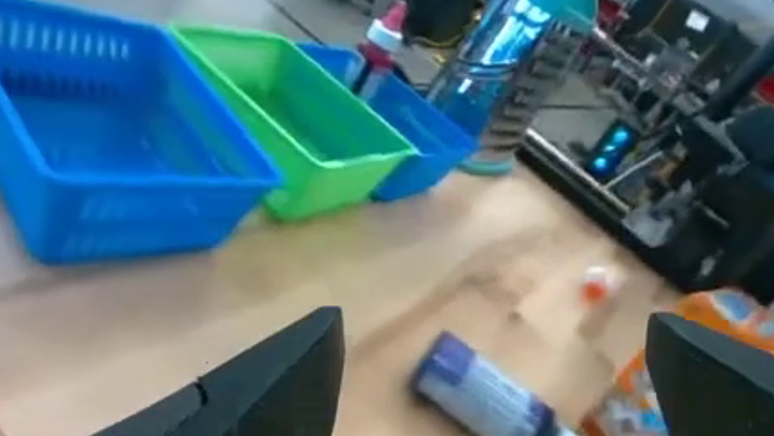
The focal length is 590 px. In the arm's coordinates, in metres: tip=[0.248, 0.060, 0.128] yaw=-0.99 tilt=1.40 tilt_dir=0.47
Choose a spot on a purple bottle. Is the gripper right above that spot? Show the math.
Purple bottle: pixel (509, 418)
Going straight down, the gripper lands: below the image
Error right in the image: about 0.125 m
Error up in the image: about 0.152 m
Image right, in the arm's axes = (cos(yaw), sin(yaw)) = (cos(-0.99), sin(-0.99)) = (0.549, -0.836)
Image up, in the arm's axes = (-sin(yaw), cos(yaw)) = (0.836, 0.549)
Move = error right * image right + error up * image up = 0.125 * (0.549, -0.836) + 0.152 * (0.836, 0.549) = (0.196, -0.021) m
Goal = tip + move = (0.248, 0.060) + (0.196, -0.021) = (0.444, 0.039) m
Distance to move = sqrt(0.196^2 + (-0.021)^2) = 0.197 m
Lined up (within 0.02 m)? 0.197 >= 0.02, so no
